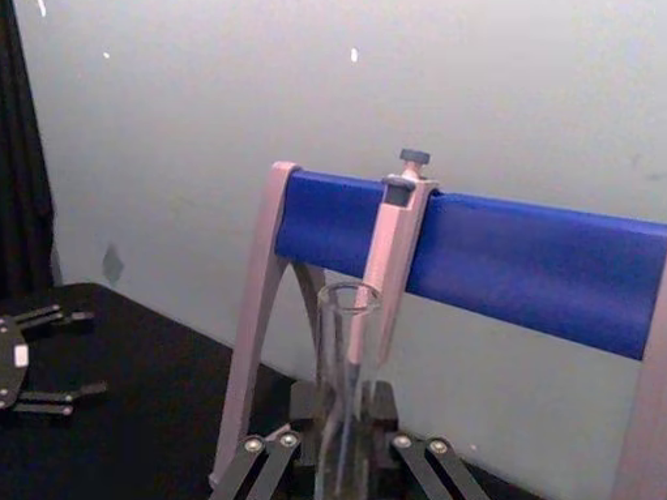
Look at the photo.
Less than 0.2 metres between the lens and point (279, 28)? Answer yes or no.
no

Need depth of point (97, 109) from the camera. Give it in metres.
approximately 0.757 metres

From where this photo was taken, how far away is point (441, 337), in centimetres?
approximately 47.8 centimetres

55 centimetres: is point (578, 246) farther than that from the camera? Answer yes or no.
no

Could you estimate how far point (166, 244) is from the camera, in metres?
approximately 0.730 metres

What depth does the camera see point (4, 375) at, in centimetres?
approximately 35.8 centimetres

